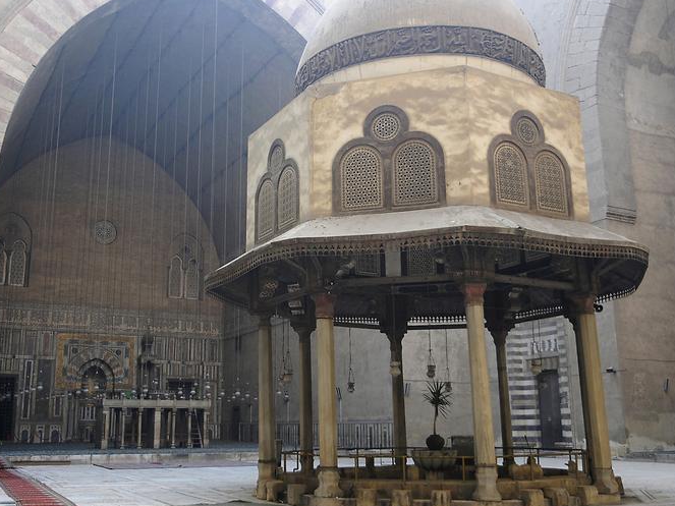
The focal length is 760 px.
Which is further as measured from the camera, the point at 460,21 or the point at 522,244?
the point at 460,21

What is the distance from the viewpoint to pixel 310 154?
8.04 meters

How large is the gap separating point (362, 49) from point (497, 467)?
15.6 ft

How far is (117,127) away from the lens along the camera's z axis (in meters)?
26.1

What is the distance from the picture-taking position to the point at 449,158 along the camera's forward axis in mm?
7692

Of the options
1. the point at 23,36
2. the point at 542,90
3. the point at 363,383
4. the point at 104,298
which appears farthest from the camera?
the point at 104,298

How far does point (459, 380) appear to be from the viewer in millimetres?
18156

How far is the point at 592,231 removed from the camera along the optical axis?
799 cm

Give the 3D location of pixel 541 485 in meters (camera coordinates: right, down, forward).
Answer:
(1.97, 2.25, 7.46)

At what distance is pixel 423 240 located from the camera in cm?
698

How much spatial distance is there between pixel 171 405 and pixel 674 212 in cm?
1252

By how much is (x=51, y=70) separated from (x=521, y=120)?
14361 millimetres

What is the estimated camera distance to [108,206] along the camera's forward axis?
1013 inches

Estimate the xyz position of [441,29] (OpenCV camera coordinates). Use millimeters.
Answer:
(1153, -2489, 8419)

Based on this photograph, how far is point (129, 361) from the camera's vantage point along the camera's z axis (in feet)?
82.5

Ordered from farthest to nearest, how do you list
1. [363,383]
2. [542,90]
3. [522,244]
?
[363,383] > [542,90] > [522,244]

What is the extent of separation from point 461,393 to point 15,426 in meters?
13.6

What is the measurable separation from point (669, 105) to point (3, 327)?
19.8m

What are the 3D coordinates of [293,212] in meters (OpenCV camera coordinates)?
(-0.48, -0.45, 8.27)

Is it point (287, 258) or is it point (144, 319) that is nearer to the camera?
point (287, 258)

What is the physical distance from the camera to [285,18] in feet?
58.5

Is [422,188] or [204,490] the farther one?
[204,490]

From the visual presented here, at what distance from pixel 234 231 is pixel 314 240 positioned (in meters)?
18.8
